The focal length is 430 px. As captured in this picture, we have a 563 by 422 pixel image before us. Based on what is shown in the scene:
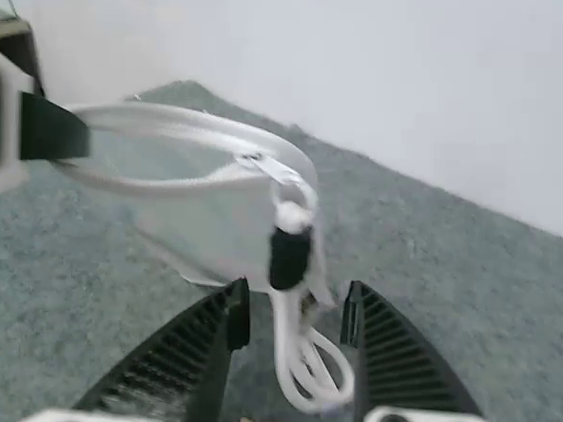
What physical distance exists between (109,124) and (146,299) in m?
0.216

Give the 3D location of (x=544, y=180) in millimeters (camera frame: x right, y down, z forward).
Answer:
(287, -34, 467)

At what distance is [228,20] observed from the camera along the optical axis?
0.587m

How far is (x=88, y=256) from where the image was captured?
0.411 m

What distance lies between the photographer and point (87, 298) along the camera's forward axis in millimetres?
373

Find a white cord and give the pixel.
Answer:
(301, 361)

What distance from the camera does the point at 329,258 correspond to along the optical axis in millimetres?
427

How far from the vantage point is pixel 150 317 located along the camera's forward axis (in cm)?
35.6

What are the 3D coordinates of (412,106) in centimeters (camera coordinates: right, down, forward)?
(15.3, -12.2, 50.0)

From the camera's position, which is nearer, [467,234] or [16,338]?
[16,338]

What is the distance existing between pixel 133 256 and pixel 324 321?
193mm

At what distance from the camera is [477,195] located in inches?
20.52

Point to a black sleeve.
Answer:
[287,256]

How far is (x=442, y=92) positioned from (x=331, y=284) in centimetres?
24.6

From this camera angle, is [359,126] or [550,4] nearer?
[550,4]

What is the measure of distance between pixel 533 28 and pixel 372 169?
0.229 metres

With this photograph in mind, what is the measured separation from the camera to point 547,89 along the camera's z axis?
40.4 centimetres

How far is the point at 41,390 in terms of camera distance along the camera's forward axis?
306 mm
